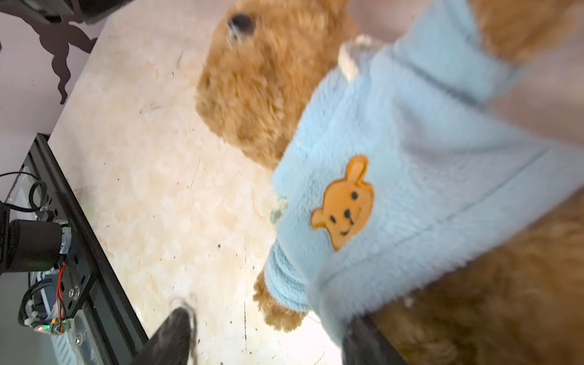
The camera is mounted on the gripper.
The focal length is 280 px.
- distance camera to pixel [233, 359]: 0.227 m.
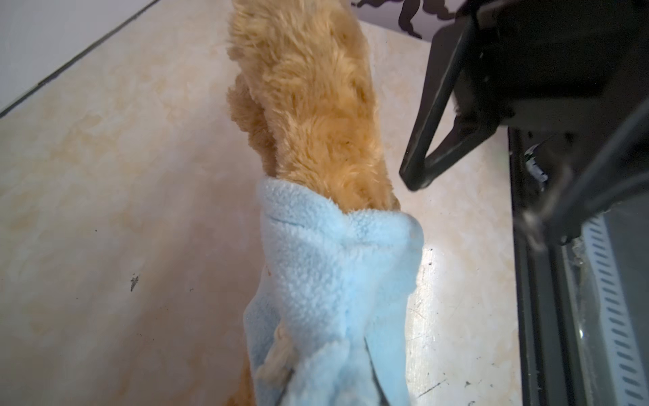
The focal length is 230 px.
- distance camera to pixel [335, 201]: 0.091 m.
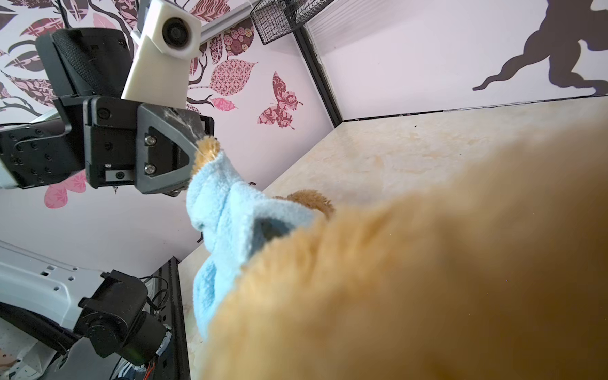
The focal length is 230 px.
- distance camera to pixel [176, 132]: 0.152 m.
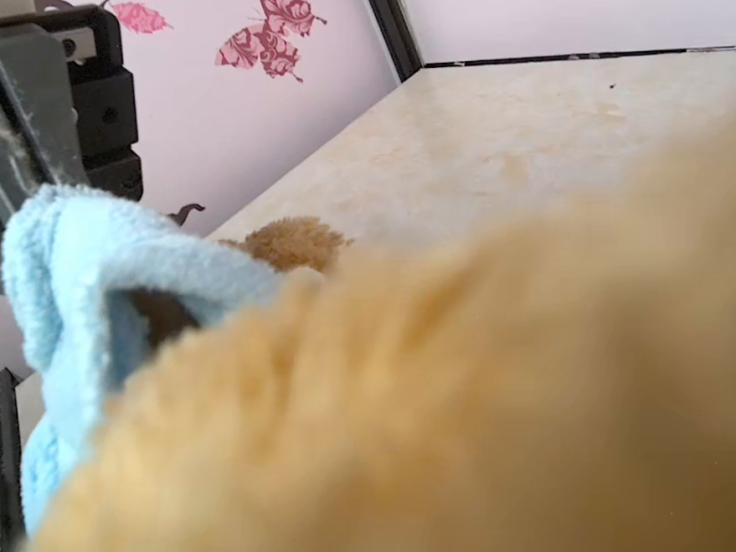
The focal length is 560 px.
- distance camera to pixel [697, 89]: 0.544 m.
